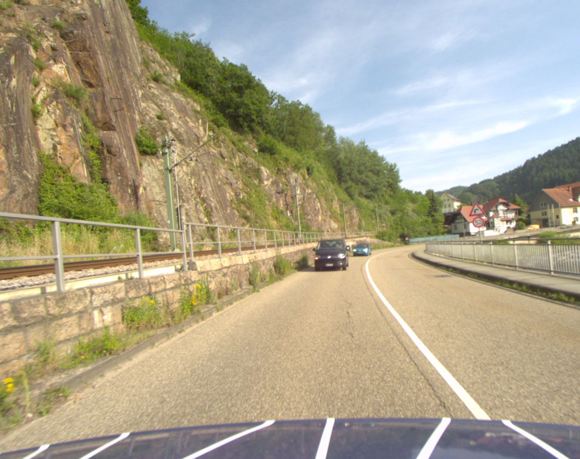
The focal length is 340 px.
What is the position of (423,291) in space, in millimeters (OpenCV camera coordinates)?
(4128, 1896, 9916)

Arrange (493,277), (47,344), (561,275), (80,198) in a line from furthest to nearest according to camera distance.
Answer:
(80,198)
(493,277)
(561,275)
(47,344)

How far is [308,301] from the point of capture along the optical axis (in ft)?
33.5

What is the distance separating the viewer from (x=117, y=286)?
721 cm

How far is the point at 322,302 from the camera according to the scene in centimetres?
995

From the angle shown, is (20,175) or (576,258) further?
(20,175)

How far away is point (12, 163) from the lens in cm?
1662

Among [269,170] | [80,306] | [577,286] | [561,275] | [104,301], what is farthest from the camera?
[269,170]

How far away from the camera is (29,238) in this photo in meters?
16.7

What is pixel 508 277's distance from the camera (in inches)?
411

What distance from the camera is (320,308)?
9058mm

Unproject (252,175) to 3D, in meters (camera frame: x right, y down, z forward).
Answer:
(-4.65, -7.20, 47.91)

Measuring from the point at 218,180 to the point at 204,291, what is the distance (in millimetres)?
28170

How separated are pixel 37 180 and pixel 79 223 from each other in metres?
2.67

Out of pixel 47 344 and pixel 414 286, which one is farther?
pixel 414 286

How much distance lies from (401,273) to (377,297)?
674 cm

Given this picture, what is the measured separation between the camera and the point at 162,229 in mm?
25258

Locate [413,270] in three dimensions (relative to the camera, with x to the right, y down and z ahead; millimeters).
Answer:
(6347, 2100, 16695)

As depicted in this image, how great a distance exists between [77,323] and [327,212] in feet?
205

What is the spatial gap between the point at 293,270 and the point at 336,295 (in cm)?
1041

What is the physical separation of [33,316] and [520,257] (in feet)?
46.8

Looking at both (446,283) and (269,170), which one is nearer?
(446,283)

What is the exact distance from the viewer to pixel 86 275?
9673 millimetres
